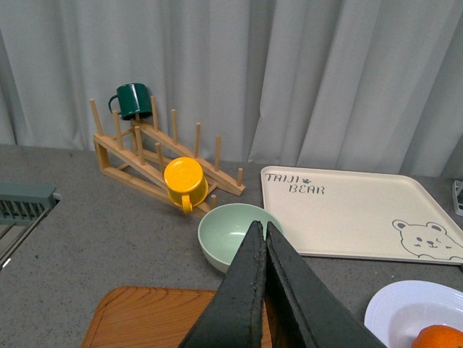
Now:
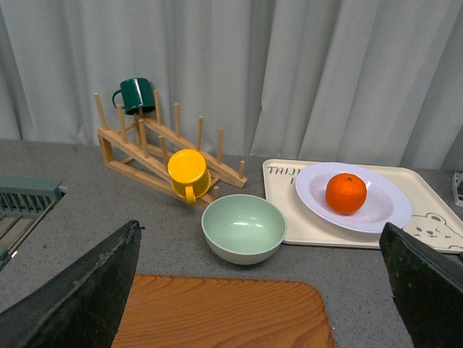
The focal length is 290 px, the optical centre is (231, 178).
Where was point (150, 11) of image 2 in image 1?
[148, 16]
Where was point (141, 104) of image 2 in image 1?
[138, 109]
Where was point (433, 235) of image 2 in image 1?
[434, 245]
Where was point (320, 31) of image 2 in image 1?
[319, 37]
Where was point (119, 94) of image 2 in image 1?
[116, 99]
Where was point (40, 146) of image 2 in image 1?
[35, 151]
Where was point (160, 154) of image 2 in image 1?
[156, 160]
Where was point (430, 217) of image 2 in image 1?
[431, 226]
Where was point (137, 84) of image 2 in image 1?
[134, 89]
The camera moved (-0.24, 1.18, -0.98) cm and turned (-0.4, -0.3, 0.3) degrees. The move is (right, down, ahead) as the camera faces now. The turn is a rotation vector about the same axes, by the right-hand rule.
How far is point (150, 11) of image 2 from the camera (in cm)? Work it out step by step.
Same point in image 1: (148, 16)
Lens distortion: small
Without the rotation = (148, 16) rotated by (0.4, 0.3, -0.3) degrees = (148, 14)
Disparity in y = 14 - 11 = 3 px, too small to triangulate
Depth ≈ 59.4 cm
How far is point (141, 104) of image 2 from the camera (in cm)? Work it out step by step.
Same point in image 1: (138, 109)
Lens distortion: small
Without the rotation = (138, 109) rotated by (0.4, 0.3, -0.3) degrees = (139, 107)
Disparity in y = 107 - 104 = 3 px, too small to triangulate
Depth ≈ 65.7 cm
